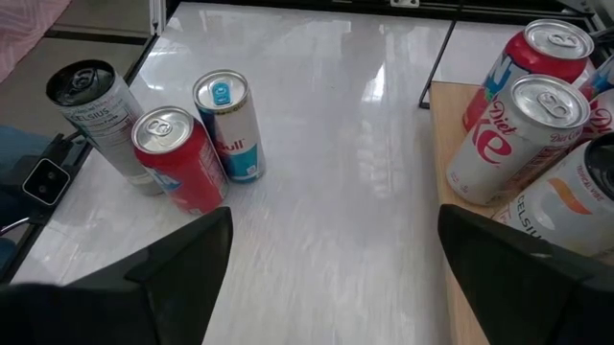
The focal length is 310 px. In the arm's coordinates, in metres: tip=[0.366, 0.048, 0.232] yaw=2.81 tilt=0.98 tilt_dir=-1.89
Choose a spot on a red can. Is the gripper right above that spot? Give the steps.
Red can: at (174, 147)
Where the gripper would land: (321, 331)
Offset right in the picture ~ -0.124 m
Offset up in the picture ~ 0.119 m
Picture right, in the arm's axes = (cos(yaw), sin(yaw)) = (cos(2.81), sin(2.81)) = (-0.946, 0.326)
Picture up, in the arm's axes = (-sin(yaw), cos(yaw)) = (-0.326, -0.946)
Move = offset right * picture right + offset up * picture up = -0.124 * (-0.946, 0.326) + 0.119 * (-0.326, -0.946) = (0.079, -0.153) m
Target = tip + move = (0.366, 0.048) + (0.079, -0.153) = (0.445, -0.105) m
Distance to move = sqrt(0.079**2 + (-0.153)**2) = 0.172 m
Lined up (within 0.02 m)? 0.172 >= 0.02, so no
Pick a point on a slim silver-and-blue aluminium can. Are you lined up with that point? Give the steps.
Slim silver-and-blue aluminium can: at (221, 92)
Where the gripper would land: (321, 331)
Offset right in the picture ~ -0.088 m
Offset up in the picture ~ 0.169 m
Picture right, in the arm's axes = (cos(yaw), sin(yaw)) = (cos(2.81), sin(2.81)) = (-0.946, 0.326)
Picture up, in the arm's axes = (-sin(yaw), cos(yaw)) = (-0.326, -0.946)
Move = offset right * picture right + offset up * picture up = -0.088 * (-0.946, 0.326) + 0.169 * (-0.326, -0.946) = (0.028, -0.189) m
Target = tip + move = (0.366, 0.048) + (0.028, -0.189) = (0.394, -0.141) m
Distance to move = sqrt(0.028**2 + (-0.189)**2) = 0.191 m
Lined up (within 0.02 m)? 0.191 >= 0.02, so no
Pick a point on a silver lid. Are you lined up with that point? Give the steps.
Silver lid: at (554, 37)
Where the gripper would land: (321, 331)
Offset right in the picture ~ 0.209 m
Offset up in the picture ~ 0.210 m
Picture right, in the arm's axes = (cos(yaw), sin(yaw)) = (cos(2.81), sin(2.81)) = (-0.946, 0.326)
Picture up, in the arm's axes = (-sin(yaw), cos(yaw)) = (-0.326, -0.946)
Move = offset right * picture right + offset up * picture up = 0.209 * (-0.946, 0.326) + 0.210 * (-0.326, -0.946) = (-0.266, -0.131) m
Target = tip + move = (0.366, 0.048) + (-0.266, -0.131) = (0.100, -0.083) m
Distance to move = sqrt((-0.266)**2 + (-0.131)**2) = 0.297 m
Lined up (within 0.02 m)? 0.297 >= 0.02, so no
